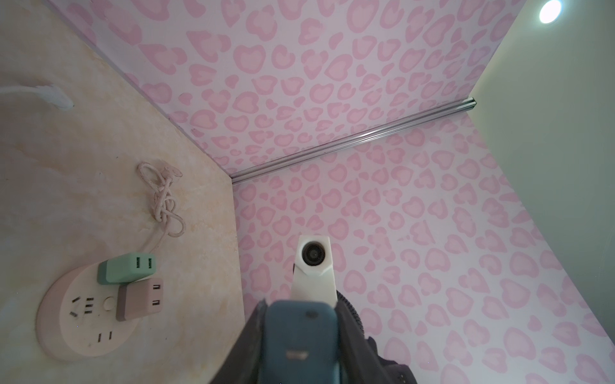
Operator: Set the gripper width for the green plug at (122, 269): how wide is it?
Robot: 3.4 cm.
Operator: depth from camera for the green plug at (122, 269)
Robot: 25.7 cm.
